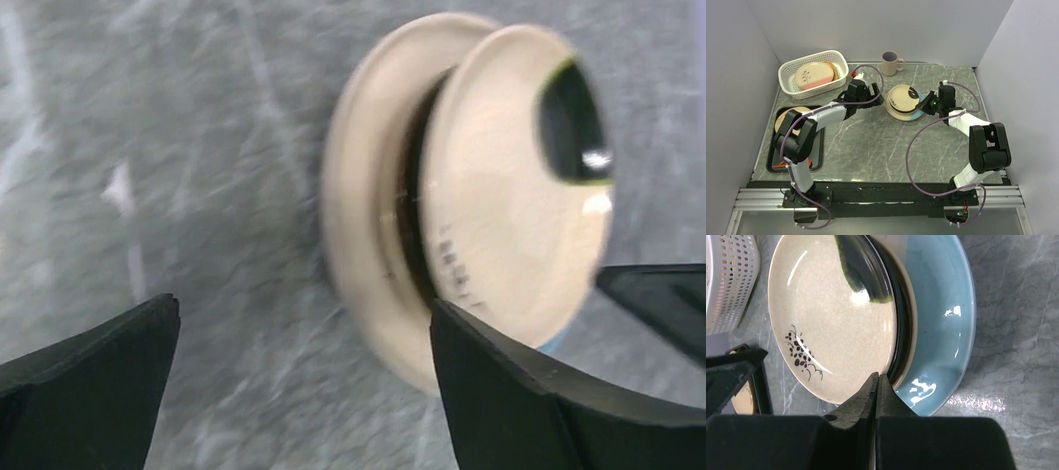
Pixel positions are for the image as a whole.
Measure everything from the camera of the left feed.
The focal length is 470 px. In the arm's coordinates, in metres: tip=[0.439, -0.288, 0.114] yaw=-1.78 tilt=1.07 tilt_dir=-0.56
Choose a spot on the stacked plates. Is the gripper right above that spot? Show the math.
Stacked plates: pixel (467, 202)
Going straight down, the gripper lands at: (209, 301)
Gap right in the image ≈ 0.095 m
Gap up in the image ≈ 0.048 m
Image right, in the arm's axes = (cos(yaw), sin(yaw)) = (cos(-1.78), sin(-1.78)) = (-0.208, -0.978)
Image up, in the arm's axes = (-sin(yaw), cos(yaw)) = (0.978, -0.208)
Move = gap right * image right + gap up * image up = 0.095 * (-0.208, -0.978) + 0.048 * (0.978, -0.208) = (0.027, -0.103) m
Target = tip + move = (0.439, -0.288) + (0.027, -0.103) = (0.466, -0.391) m
Distance to move = sqrt(0.027^2 + (-0.103)^2) = 0.106 m
Lined up (within 0.02 m)? 0.106 >= 0.02, so no
